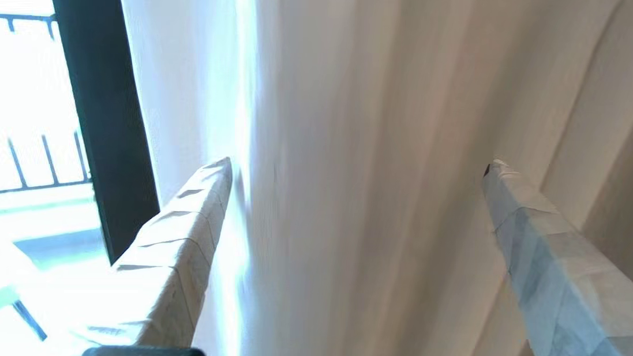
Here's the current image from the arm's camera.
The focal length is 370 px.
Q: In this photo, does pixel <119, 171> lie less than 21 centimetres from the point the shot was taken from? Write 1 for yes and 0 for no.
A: 0
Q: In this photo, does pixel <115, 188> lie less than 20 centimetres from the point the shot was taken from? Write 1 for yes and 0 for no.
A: 0
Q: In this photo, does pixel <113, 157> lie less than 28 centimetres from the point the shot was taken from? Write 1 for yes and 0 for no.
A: 0
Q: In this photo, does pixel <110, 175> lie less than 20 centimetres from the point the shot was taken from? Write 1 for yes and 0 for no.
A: 0
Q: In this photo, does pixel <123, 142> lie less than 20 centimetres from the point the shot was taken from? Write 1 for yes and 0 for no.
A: 0
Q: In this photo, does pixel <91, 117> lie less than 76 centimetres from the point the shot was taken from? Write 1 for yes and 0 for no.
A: 1
